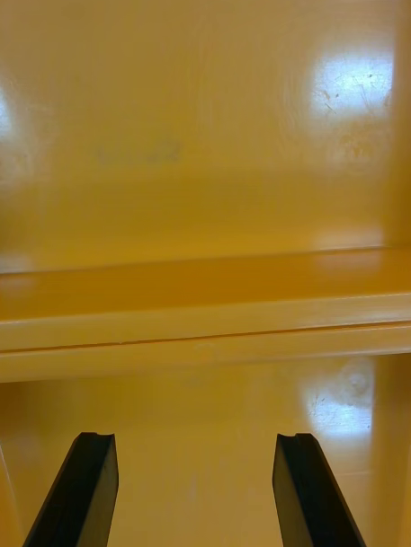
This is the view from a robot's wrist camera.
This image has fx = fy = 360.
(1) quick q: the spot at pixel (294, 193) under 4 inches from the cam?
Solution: No
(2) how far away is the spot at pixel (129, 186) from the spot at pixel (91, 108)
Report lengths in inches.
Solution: 1.8 inches
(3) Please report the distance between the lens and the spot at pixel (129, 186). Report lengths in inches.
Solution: 8.0 inches
